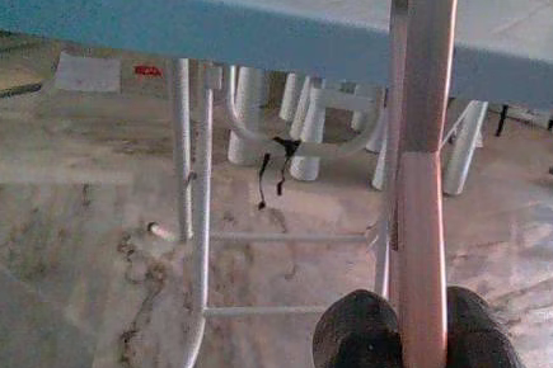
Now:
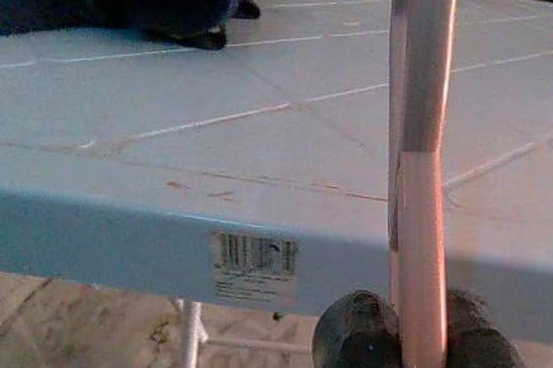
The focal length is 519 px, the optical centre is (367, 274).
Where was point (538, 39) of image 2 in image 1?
out of view
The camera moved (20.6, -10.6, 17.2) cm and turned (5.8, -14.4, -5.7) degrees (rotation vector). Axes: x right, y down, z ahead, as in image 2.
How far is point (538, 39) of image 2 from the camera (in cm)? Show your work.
In image 1: out of view, so can't triangulate
Depth by eye: about 55.8 cm
